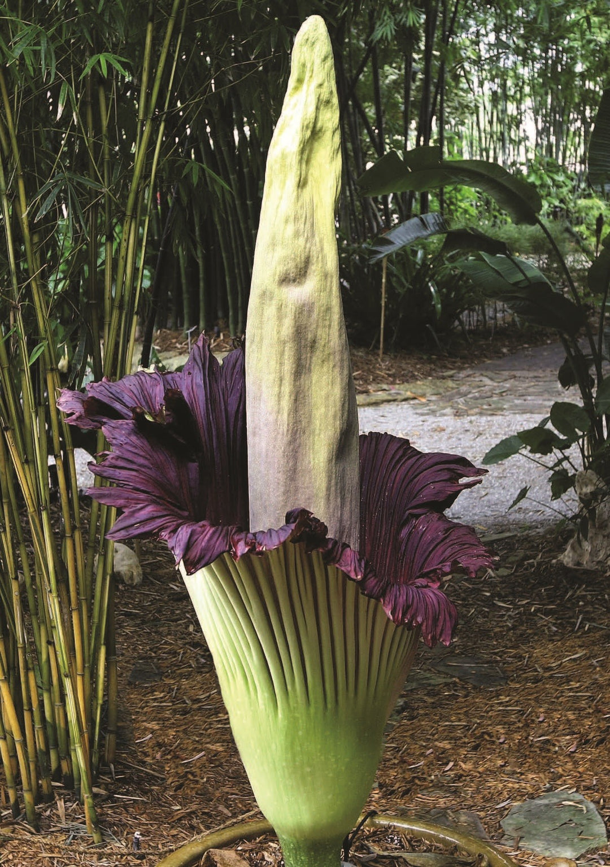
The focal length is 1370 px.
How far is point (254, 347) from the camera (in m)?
2.71
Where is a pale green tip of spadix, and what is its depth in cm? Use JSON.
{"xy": [301, 314], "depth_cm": 267.5}
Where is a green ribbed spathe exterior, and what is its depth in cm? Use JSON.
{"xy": [303, 685], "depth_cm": 269.0}
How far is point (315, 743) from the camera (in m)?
2.70
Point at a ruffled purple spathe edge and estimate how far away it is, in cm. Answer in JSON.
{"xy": [210, 490], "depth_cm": 288.3}
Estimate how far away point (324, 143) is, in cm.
270.1
